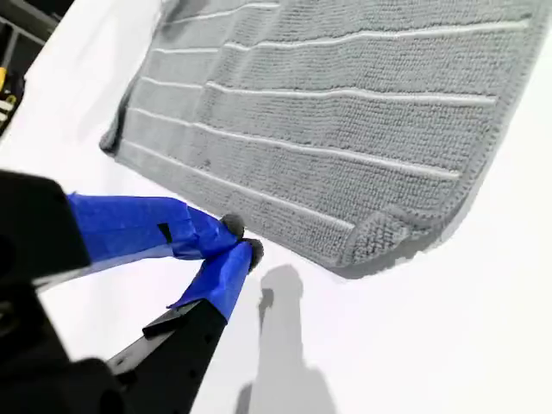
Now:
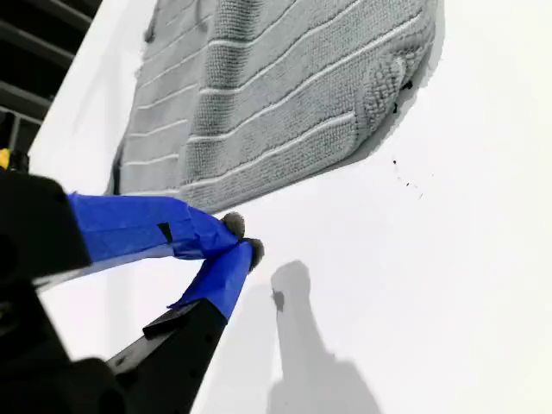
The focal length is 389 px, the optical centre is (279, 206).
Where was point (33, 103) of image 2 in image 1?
[34, 17]
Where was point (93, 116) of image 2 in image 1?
[101, 53]
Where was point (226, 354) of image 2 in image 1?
hidden
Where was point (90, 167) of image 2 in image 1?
[92, 108]
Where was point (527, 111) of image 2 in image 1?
out of view
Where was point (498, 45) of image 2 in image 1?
out of view
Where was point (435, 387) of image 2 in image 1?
out of view
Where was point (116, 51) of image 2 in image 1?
out of view
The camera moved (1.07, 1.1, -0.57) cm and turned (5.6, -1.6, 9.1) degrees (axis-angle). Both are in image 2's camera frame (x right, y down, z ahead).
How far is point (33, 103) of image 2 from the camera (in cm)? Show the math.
In image 1: (34, 17)
Lens distortion: small
With the camera's turn undone = (34, 17) rotated by (-5.6, 1.6, -9.1) degrees = (35, 102)
Shift in x = 35 − 33 = 2 px, too small to triangulate
Depth by eye ≈ 162.1 cm
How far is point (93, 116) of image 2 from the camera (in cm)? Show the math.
In image 1: (101, 53)
Lens distortion: small
With the camera's turn undone = (101, 53) rotated by (-5.6, 1.6, -9.1) degrees = (101, 124)
Shift in x = 101 − 93 = 8 px, too small to triangulate
Depth by eye ≈ 43.1 cm
